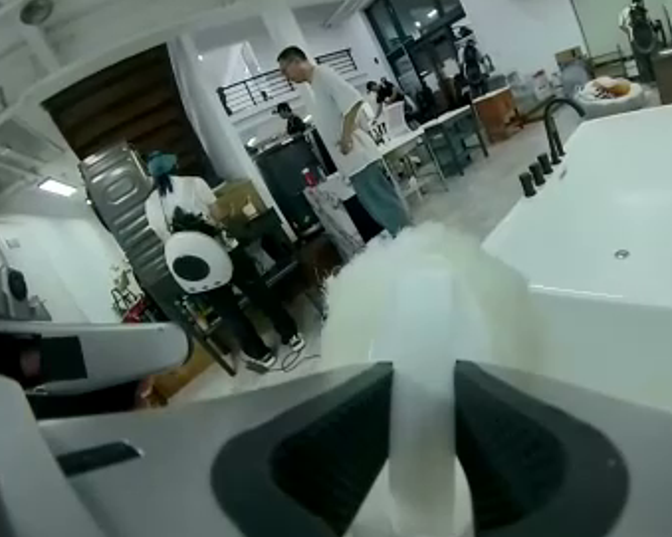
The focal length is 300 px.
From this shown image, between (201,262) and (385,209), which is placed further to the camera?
(385,209)

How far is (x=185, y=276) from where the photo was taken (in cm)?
157.2

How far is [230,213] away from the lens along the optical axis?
2.562 metres

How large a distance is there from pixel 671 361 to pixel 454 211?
7.947ft

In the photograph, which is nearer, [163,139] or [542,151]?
[542,151]

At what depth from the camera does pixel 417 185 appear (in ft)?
10.412

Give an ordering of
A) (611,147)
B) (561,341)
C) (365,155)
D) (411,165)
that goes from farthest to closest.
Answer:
(411,165)
(365,155)
(611,147)
(561,341)

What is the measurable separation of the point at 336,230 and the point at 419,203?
48.06 inches

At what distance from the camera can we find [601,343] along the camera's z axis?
1.594 ft

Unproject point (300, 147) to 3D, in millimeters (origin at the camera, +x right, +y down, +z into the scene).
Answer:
(-412, -1238, 3033)

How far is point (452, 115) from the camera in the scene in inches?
128.69

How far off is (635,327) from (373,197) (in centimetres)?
181.6

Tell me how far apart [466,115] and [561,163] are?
123.80 inches

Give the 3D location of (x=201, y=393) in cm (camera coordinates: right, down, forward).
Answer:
(-107.6, 97.6, 235.6)

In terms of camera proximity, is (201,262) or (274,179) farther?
(274,179)

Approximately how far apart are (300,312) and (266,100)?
6996mm

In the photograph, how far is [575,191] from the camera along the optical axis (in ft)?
3.115

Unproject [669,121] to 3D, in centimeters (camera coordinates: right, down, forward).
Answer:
(151.7, -65.2, 72.8)

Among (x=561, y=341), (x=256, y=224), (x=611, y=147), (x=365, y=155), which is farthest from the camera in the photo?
(x=256, y=224)

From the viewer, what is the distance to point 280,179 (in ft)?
9.852

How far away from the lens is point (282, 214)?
3.056m

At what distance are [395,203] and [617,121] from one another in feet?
5.014

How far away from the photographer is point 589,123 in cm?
113.0
